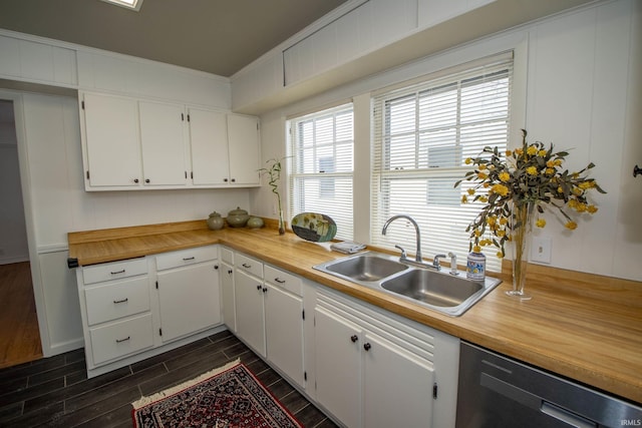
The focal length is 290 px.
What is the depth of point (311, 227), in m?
2.426
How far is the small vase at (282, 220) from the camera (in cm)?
286.9
